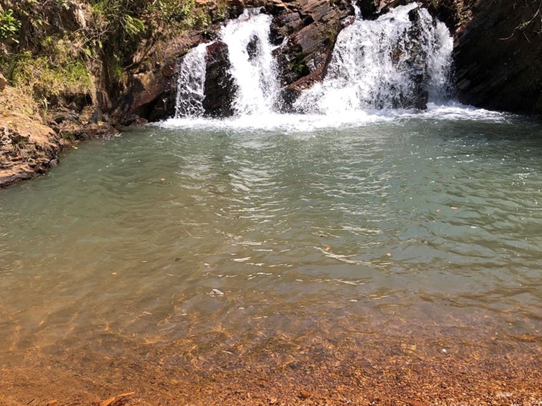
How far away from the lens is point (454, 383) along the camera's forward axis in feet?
11.2

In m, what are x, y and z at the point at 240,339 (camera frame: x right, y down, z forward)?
(-0.27, 1.22, 4.28)

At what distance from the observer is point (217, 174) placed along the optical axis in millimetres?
9431

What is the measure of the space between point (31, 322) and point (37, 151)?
6.31 m

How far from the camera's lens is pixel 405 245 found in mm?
5827

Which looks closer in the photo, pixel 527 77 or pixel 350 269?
pixel 350 269

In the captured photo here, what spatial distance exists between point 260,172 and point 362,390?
6322 millimetres

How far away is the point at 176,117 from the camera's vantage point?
1574 centimetres

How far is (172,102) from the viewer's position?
1566cm

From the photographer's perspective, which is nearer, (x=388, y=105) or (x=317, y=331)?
(x=317, y=331)

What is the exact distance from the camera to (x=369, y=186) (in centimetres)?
811

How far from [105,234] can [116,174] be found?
3.20 m

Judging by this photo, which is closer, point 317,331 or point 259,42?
point 317,331

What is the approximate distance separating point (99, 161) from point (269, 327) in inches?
303

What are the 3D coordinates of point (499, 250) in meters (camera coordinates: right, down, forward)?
(2.73, 0.57, 5.44)

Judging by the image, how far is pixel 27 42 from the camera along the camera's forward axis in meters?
12.6

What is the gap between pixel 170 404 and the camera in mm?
3542

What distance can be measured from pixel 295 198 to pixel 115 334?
390 cm

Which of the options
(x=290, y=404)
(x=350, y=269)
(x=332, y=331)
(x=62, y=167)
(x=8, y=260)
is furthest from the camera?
(x=62, y=167)

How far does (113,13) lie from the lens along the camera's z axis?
14.5 meters

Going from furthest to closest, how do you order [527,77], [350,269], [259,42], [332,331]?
[259,42] > [527,77] > [350,269] > [332,331]

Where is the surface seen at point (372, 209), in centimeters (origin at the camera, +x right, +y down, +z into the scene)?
(155, 10, 707)

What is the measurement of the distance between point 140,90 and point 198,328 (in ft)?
40.1
